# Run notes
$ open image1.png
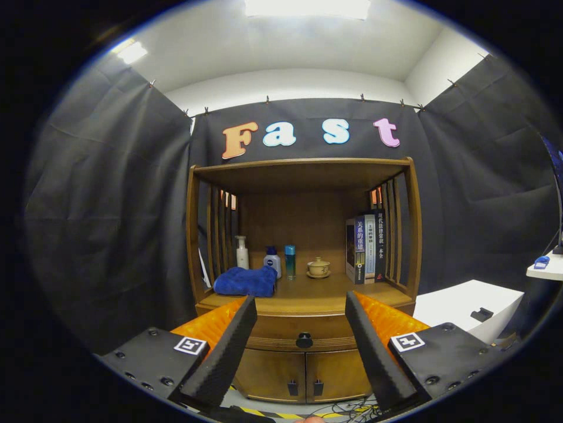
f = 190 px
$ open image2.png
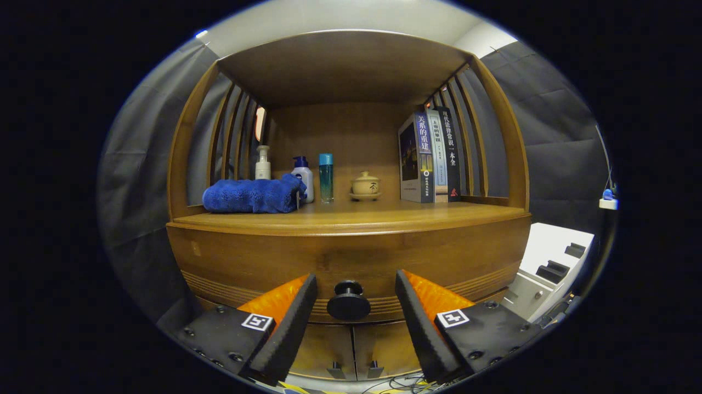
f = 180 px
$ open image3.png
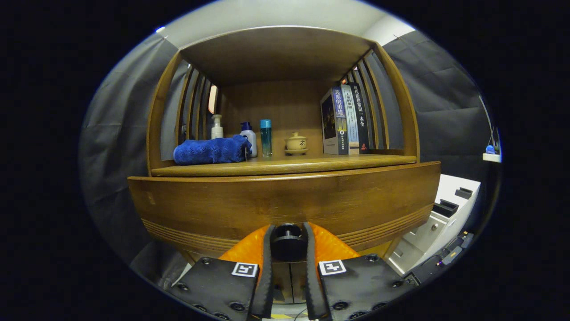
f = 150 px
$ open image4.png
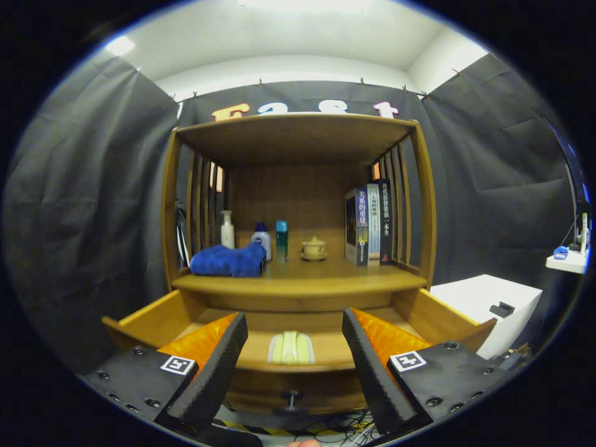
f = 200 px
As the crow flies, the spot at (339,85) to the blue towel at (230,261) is 1871 millimetres.
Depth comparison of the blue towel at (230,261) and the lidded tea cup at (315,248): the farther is the lidded tea cup.
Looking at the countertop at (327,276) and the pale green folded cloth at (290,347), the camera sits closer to the pale green folded cloth.
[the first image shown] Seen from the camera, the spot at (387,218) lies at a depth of 582 millimetres.
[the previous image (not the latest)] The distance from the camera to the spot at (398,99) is 223 millimetres.
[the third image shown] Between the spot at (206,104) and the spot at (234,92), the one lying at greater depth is the spot at (234,92).
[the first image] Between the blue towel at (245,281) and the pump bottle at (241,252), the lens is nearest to the blue towel.
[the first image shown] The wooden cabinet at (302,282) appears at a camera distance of 683 millimetres.
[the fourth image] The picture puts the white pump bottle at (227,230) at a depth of 686 millimetres.
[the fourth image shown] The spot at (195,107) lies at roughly 1398 millimetres from the camera.
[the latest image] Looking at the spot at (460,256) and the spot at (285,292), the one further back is the spot at (460,256).
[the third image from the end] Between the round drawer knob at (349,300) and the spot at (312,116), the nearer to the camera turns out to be the round drawer knob at (349,300).
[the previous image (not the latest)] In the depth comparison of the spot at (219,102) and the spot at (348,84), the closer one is the spot at (348,84).
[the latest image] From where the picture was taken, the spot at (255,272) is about 463 millimetres away.
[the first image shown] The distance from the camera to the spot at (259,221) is 878 millimetres.
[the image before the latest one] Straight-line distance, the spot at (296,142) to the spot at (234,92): 432 millimetres.
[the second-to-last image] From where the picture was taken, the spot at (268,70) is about 470 millimetres away.
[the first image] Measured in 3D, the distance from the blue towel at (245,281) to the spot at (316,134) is 1426 millimetres.
